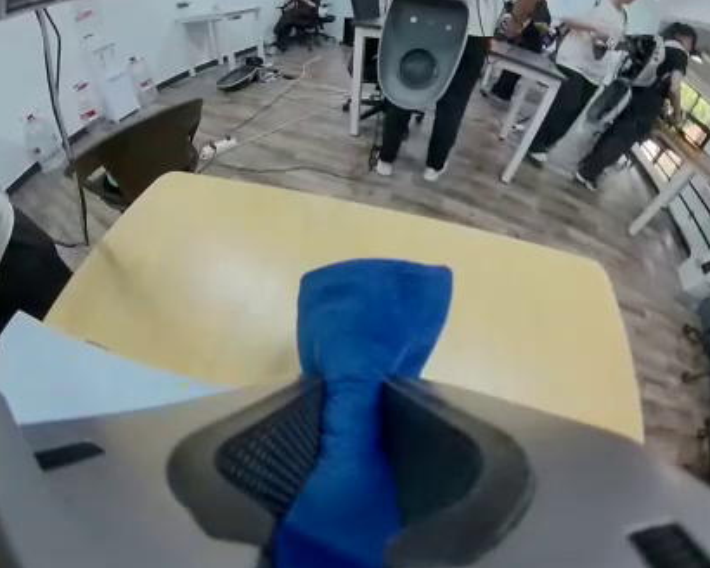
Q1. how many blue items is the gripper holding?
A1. just one

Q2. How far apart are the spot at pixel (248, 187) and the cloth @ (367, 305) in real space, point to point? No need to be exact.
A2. roughly 0.27 m

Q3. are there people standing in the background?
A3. Yes, several people are standing at the far side of the room.

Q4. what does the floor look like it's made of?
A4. It looks like grey-brown wood or wood-look planks.

